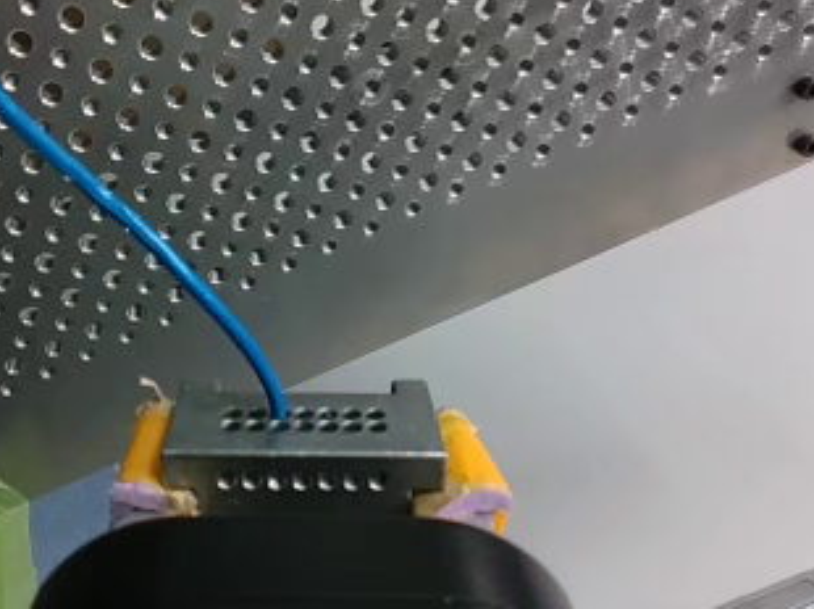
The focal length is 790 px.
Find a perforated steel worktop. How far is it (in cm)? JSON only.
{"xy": [471, 108], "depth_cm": 32.5}
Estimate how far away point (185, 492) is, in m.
0.11
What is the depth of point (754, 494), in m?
0.58
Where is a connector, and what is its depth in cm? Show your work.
Position in the image: (300, 434)
Endpoints: (166, 447), (442, 447)
Apparent size = 442 - 166 = 276 px
True size ~ 3.9 cm
Distance = focal length * true size / apparent size = 790 * 3.9 / 276 = 11.2 cm
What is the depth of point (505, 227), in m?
0.36
